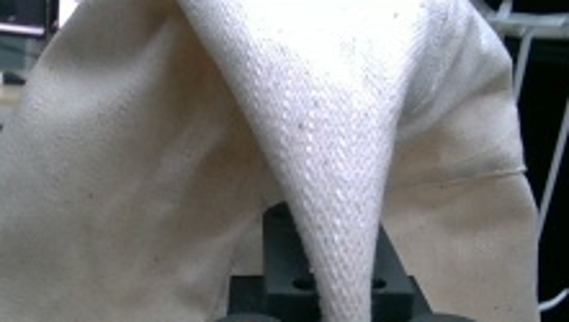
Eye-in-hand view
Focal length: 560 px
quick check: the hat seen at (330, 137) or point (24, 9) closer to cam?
the hat seen at (330, 137)
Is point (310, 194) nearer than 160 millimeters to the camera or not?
yes
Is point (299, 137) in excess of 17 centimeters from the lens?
no
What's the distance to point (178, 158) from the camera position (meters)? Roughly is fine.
0.14 meters
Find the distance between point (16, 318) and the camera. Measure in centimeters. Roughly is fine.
13 centimeters
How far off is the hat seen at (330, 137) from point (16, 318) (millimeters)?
97 millimeters
